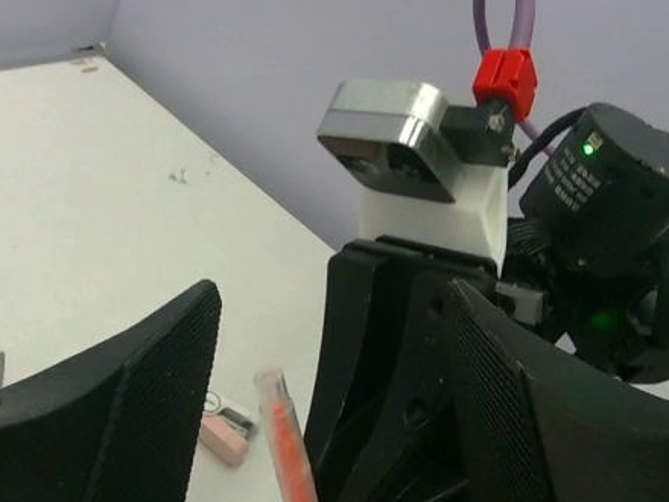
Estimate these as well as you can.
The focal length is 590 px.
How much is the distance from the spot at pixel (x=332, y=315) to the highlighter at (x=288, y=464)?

5.7 centimeters

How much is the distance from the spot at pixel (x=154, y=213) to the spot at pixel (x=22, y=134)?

17.9 centimeters

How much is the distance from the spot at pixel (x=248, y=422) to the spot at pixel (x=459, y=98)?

43.9 centimeters

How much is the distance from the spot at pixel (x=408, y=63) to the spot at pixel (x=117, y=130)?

39.0 centimeters

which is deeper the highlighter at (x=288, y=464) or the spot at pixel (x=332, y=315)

The spot at pixel (x=332, y=315)

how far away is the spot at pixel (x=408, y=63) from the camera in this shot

71.7 centimeters

